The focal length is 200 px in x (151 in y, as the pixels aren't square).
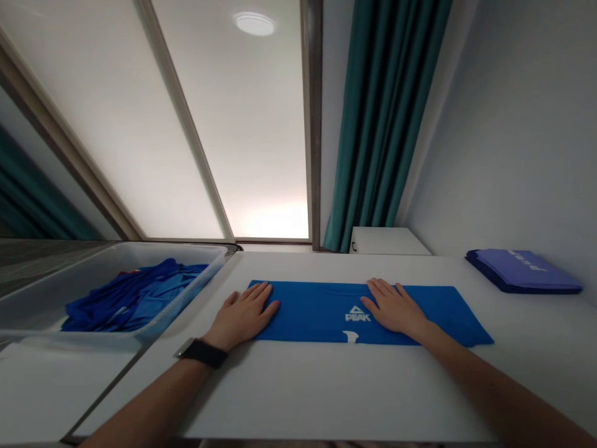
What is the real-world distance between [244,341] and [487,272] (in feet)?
2.059

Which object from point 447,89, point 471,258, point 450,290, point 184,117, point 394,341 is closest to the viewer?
point 394,341

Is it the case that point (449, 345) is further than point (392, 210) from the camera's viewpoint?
No

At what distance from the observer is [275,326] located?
0.366 m

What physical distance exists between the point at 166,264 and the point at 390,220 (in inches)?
50.21

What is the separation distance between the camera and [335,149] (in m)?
1.181

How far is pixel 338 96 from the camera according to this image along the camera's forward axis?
3.301 feet

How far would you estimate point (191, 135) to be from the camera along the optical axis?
1441 millimetres

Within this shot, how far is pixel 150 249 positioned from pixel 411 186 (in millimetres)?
1543

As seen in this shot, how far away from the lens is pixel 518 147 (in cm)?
82.6

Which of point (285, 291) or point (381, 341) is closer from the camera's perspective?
point (381, 341)

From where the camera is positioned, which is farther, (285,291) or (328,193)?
(328,193)

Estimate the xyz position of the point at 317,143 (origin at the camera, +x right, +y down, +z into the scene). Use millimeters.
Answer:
(128, -678, 1249)

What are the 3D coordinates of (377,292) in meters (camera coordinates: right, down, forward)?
(0.180, 0.206, 0.417)

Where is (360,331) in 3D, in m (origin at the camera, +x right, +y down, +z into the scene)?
(0.115, 0.264, 0.344)

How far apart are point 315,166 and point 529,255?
1236 mm

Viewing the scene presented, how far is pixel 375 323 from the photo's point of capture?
1.161 feet

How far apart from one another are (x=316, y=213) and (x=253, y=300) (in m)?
1.223

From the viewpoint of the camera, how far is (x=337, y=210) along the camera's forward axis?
4.646 feet

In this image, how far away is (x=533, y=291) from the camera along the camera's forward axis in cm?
39.2

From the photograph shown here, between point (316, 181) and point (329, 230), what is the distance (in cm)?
52.8

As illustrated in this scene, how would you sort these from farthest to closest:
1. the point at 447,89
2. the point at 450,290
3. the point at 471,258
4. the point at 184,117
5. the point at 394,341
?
the point at 184,117
the point at 447,89
the point at 471,258
the point at 450,290
the point at 394,341

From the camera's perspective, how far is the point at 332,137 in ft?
3.787
